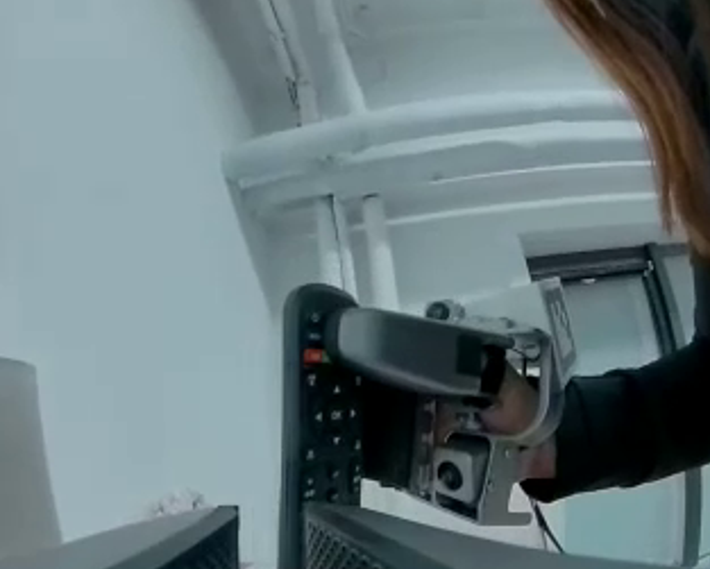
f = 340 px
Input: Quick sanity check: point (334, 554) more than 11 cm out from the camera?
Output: no
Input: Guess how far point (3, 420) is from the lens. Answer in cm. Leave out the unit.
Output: 16.9
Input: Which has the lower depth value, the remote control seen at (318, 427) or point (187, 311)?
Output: remote control seen at (318, 427)
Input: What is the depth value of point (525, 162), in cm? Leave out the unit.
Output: 133.9
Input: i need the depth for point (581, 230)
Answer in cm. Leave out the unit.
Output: 157.5
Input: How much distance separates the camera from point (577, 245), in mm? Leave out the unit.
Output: 1696
